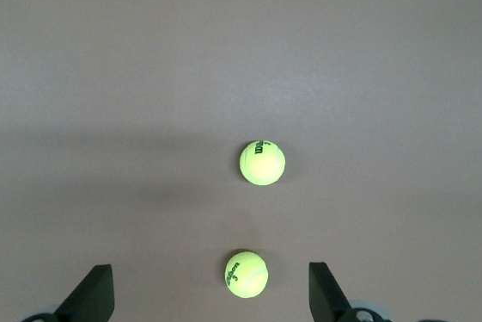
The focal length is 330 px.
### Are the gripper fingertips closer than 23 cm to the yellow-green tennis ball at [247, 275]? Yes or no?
no

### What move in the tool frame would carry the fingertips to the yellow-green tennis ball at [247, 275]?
3.5 cm to the right; 16.9 cm down; 31.3 cm forward

